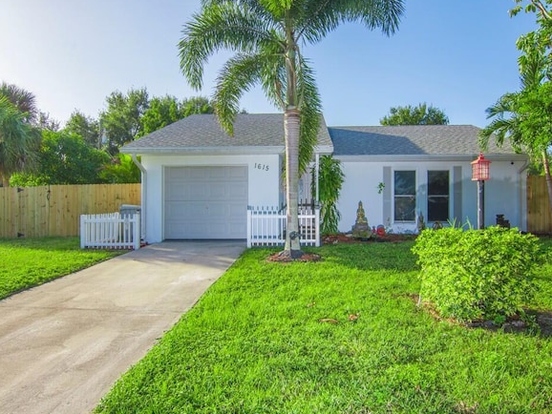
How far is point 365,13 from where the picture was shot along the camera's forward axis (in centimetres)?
815

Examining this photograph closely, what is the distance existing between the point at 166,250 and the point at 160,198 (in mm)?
2086

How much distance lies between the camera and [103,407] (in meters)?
2.73

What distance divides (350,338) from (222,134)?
370 inches

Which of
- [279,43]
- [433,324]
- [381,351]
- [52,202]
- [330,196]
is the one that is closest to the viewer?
[381,351]

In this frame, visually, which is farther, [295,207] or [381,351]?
[295,207]

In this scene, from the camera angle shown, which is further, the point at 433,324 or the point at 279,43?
the point at 279,43

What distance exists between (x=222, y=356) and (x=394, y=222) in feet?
32.5

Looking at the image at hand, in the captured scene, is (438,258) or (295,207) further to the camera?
(295,207)

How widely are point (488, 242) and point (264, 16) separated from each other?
704 cm

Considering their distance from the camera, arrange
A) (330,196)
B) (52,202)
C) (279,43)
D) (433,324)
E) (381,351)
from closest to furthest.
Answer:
(381,351) → (433,324) → (279,43) → (330,196) → (52,202)

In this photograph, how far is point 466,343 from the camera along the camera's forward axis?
3.61m

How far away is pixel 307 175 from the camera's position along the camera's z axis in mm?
12054

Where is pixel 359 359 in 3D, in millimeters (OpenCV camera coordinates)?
(744, 1352, 3304)

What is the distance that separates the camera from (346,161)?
1222 centimetres

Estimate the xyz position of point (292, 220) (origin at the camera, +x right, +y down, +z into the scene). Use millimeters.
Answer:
(389, 314, 8539)

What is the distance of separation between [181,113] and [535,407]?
28.7m

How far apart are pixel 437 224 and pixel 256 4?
27.1 feet

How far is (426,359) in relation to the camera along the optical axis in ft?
10.8

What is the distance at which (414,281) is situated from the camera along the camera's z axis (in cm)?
595

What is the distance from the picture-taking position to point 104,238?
10.1 meters

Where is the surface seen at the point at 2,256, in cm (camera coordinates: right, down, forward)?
(-660, 118, 915)

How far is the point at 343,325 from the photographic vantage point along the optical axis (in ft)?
13.6
